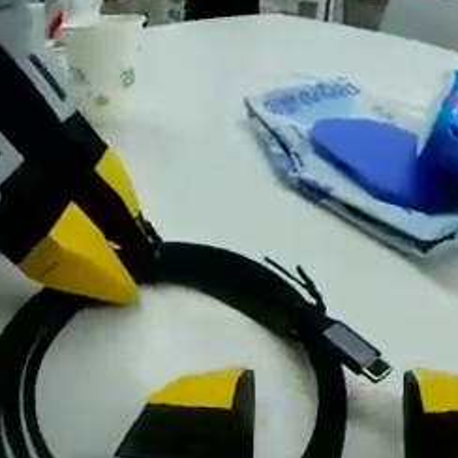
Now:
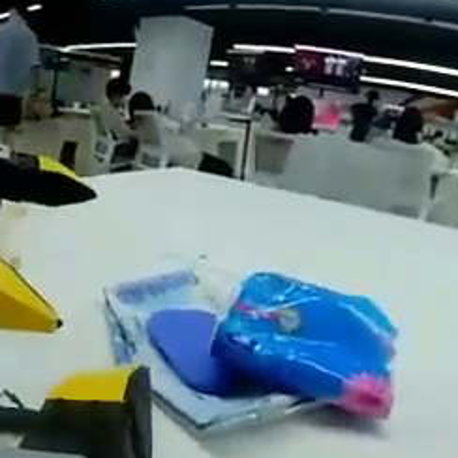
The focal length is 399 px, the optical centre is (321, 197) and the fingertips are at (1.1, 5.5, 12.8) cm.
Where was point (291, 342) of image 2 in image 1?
out of view
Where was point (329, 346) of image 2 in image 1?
out of view
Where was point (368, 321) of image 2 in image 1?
out of view
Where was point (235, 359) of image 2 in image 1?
[456, 160]
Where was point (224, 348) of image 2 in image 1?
[444, 144]
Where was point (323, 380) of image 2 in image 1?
out of view
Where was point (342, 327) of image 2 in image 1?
out of view
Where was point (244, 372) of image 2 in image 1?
out of view
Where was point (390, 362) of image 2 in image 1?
out of view
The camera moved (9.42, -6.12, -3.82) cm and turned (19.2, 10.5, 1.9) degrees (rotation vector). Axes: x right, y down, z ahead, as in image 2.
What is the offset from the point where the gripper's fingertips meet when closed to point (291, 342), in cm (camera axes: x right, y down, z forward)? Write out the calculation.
In image 1: out of view, so can't triangulate
Estimated depth ≈ 26.6 cm
Right of the camera ≈ -2.1 cm
Down from the camera ≈ 10.1 cm
From the fingertips = (right, down, depth) - fingertips = (-2.1, 10.1, 26.6) - (1.1, 5.5, 12.8) = (-3.2, 4.6, 13.8) cm
Between the fingers? no
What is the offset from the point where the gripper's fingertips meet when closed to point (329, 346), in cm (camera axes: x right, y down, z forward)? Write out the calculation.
In image 1: out of view, so can't triangulate
Estimated depth ≈ 27.0 cm
Right of the camera ≈ 0.6 cm
Down from the camera ≈ 10.6 cm
From the fingertips = (right, down, depth) - fingertips = (0.6, 10.6, 27.0) - (1.1, 5.5, 12.8) = (-0.5, 5.1, 14.2) cm
Between the fingers? no
